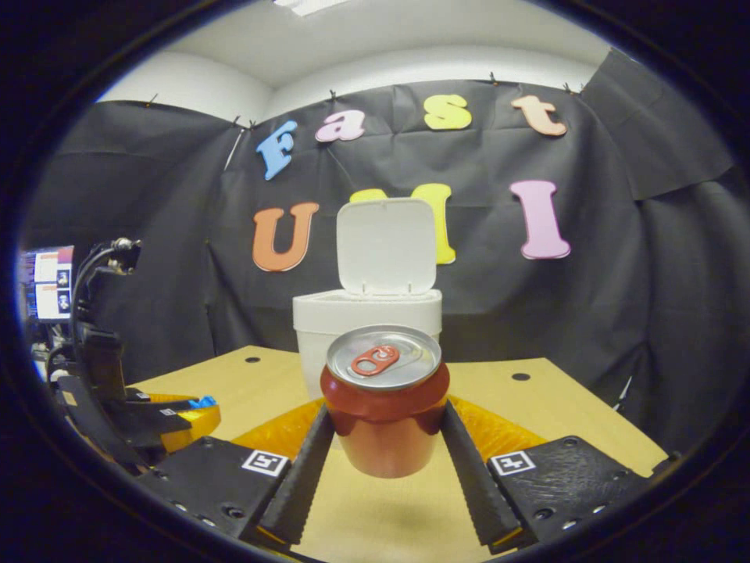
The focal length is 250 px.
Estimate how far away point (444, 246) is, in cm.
78.3
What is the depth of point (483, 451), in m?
0.07
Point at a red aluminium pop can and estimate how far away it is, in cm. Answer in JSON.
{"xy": [386, 378], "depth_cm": 9.8}
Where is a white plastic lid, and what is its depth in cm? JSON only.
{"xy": [386, 235], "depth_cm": 46.7}
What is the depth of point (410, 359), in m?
0.11
